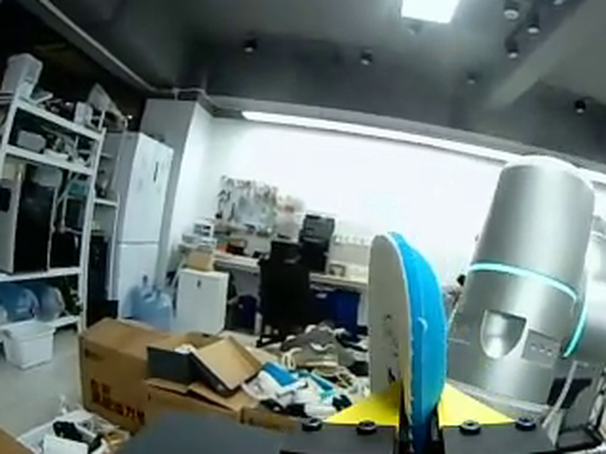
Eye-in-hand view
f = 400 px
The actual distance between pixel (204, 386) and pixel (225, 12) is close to 4.0 metres.
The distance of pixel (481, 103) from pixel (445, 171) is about 1.0 metres.
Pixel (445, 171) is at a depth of 4.9 metres.
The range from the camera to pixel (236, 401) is 1.4 metres.
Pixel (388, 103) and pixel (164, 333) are 3.8 metres apart.
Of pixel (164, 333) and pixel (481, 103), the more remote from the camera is pixel (481, 103).
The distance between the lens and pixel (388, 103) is 4.6 metres.
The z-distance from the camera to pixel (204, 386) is 1.4 metres.
